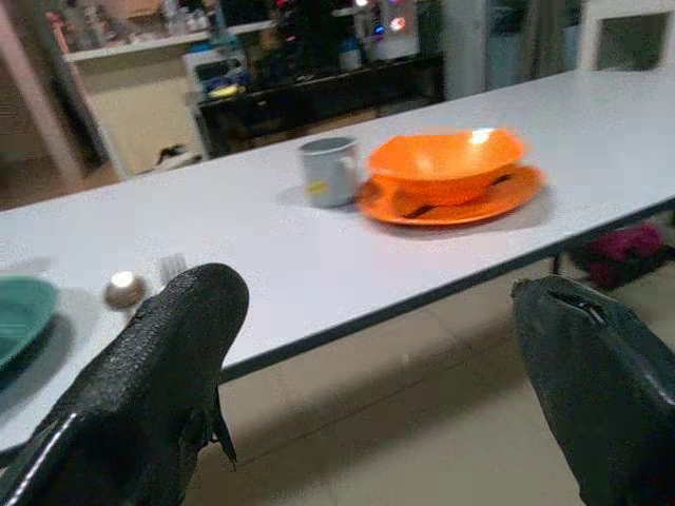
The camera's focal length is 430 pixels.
**Question:** depth check: the surface at (180, 446) vs the surface at (505, 207), which is farther
Reply in plain English.
**Answer:** The surface at (505, 207) is the farther one.

**Question:** I need the depth offset of the surface at (71, 361) relative to the surface at (198, 327), please. Reply in plain English.
**Answer:** by 27.1 cm

**Question:** Can you tell how much farther the camera is from the surface at (21, 333) than from the surface at (130, 347)? Reply in plain English.
**Answer:** The surface at (21, 333) is 30.4 cm farther back.

**Question:** depth from camera for the surface at (186, 414)
Reply in plain English.
**Answer:** Close to 7.2 cm.

**Question:** Distance from the surface at (186, 414) to the surface at (21, 333)? Reply in plain English.
**Answer:** roughly 38.9 cm

**Question:** What is the true 3D distance from the surface at (198, 327) to the surface at (71, 361)? Reply in plain English.
**Answer:** Best guess: 34.1 cm.

